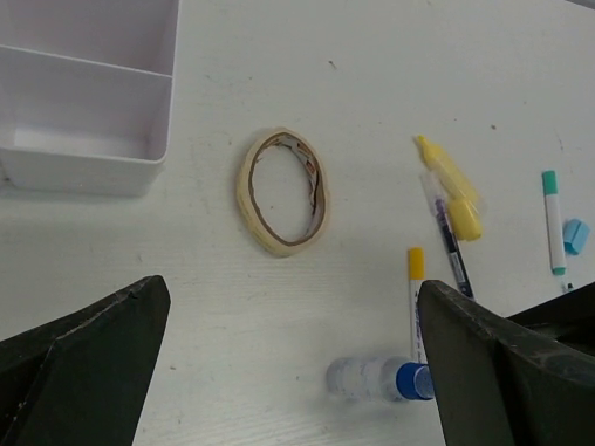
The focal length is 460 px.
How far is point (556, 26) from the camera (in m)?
0.625
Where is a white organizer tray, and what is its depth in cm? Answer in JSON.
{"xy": [80, 48], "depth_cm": 31.6}
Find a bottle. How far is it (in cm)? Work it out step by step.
Location: (392, 379)
Endpoints: (379, 357), (381, 400)
Apparent span = √((381 − 379)² + (400 − 357)²) = 43 px
Actual span ≈ 2.8 cm
Distance from the camera = focal length × actual span / apparent span = 460 × 2.8 / 43 = 30.0 cm
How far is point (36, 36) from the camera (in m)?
0.299
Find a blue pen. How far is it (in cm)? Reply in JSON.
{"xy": [431, 186], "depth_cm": 45.7}
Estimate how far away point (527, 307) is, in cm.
47.5
